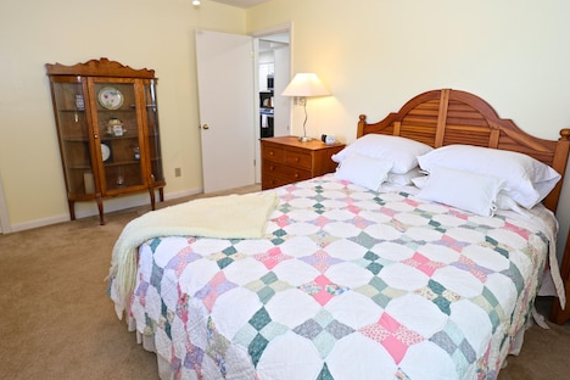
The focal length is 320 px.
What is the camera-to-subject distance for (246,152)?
14.8 feet

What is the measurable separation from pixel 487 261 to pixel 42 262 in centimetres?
307

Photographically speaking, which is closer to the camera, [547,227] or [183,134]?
[547,227]

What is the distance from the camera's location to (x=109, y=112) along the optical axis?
3285mm

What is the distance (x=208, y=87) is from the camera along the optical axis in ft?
12.8

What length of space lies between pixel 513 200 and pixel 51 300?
2.96 metres

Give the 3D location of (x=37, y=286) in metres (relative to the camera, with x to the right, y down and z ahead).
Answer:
(-1.73, 0.66, 2.33)

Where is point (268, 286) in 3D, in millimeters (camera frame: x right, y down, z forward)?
(-55, 329, 1126)

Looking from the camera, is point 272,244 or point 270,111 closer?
point 272,244

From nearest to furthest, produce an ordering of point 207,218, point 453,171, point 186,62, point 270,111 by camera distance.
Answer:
point 207,218
point 453,171
point 186,62
point 270,111

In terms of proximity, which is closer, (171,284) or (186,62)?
(171,284)

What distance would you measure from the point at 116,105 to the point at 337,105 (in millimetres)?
2315

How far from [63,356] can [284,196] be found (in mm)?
1442

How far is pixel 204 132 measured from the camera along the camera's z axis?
158 inches

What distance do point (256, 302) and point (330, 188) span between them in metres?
1.29

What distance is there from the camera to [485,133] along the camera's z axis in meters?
2.24

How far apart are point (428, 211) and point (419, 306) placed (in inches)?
36.2

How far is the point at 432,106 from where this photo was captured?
97.6 inches

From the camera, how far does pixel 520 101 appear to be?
2.07 meters

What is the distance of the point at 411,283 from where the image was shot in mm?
1135

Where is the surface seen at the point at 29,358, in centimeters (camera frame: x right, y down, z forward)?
(-131, 86, 175)

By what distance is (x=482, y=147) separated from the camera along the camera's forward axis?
2.13m

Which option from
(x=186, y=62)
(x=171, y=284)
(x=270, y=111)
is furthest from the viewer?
(x=270, y=111)
